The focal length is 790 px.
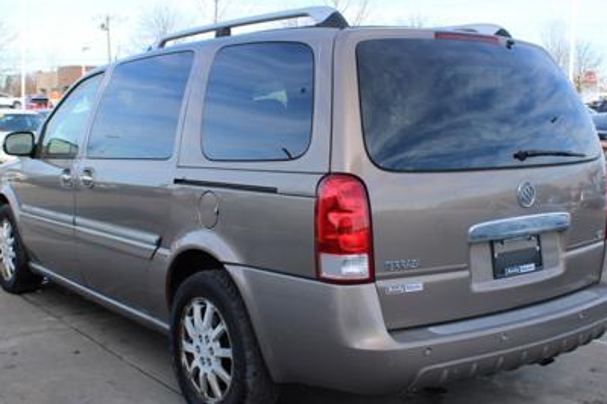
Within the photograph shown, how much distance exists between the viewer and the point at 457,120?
3521 mm

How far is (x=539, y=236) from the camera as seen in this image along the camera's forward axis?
3.74 m

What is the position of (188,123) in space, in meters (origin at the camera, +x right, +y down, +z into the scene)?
(-0.61, -0.41, 4.17)

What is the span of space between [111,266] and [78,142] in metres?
1.02

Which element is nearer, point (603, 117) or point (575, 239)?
point (575, 239)

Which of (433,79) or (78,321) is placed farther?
(78,321)

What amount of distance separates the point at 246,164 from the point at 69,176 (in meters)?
2.12

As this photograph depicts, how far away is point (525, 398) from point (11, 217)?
4.28m

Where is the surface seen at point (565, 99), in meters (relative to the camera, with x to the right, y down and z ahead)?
(1.36, -0.53, 4.07)

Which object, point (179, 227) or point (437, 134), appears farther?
point (179, 227)

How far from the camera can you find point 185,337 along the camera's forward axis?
4.12 metres

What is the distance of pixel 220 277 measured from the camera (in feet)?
12.6

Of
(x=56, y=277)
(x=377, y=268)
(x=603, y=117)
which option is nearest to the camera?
(x=377, y=268)

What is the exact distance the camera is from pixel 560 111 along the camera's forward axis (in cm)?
401

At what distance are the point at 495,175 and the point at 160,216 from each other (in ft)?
5.89

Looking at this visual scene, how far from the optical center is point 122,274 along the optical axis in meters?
4.73

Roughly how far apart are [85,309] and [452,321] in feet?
11.7

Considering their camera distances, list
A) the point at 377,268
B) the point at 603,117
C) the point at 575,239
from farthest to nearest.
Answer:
the point at 603,117 > the point at 575,239 > the point at 377,268

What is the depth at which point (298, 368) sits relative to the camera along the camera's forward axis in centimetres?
347

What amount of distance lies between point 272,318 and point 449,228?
0.87 m

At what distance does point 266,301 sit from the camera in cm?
352

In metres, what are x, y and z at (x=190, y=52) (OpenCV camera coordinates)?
(-0.63, -0.84, 4.38)

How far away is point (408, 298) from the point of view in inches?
130
